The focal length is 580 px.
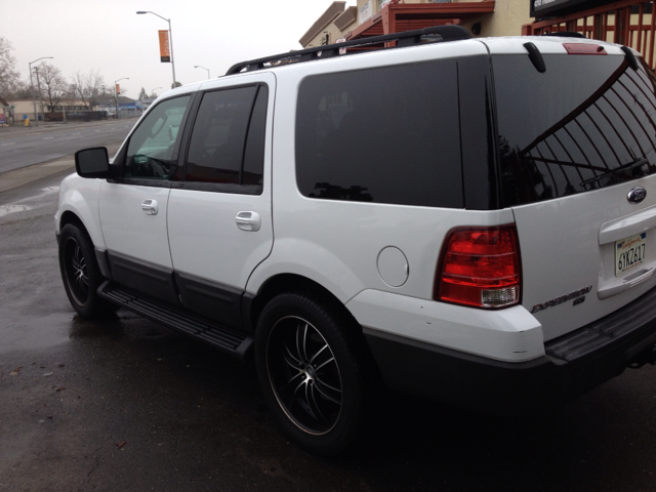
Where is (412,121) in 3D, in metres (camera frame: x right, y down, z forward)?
(0.36, -0.53, 2.44)

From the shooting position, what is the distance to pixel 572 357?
7.65ft

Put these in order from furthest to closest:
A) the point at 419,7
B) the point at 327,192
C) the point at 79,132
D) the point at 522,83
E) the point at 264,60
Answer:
the point at 79,132
the point at 419,7
the point at 264,60
the point at 327,192
the point at 522,83

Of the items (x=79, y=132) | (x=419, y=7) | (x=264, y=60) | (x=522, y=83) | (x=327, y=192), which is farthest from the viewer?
(x=79, y=132)

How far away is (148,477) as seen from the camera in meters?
2.88

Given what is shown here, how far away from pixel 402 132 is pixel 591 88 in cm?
93

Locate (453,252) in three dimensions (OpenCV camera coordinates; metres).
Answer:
(0.50, 0.03, 2.29)

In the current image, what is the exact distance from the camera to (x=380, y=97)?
8.46 feet

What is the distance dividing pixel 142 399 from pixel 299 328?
135 cm

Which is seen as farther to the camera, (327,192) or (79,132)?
(79,132)

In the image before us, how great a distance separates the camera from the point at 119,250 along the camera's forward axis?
4.41 meters

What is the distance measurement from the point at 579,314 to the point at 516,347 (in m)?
0.52

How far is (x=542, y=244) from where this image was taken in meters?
2.33

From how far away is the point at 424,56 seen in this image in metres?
2.41

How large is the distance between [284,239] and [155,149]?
1678mm

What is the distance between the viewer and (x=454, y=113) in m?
2.30

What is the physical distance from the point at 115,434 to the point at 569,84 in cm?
299

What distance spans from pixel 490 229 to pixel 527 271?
24 centimetres

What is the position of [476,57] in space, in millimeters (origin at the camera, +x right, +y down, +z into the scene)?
(580, -736, 2258)

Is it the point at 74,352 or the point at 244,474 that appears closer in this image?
the point at 244,474

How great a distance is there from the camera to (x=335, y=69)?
2818 mm

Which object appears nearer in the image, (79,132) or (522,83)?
(522,83)

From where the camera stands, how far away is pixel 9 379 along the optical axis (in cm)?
409
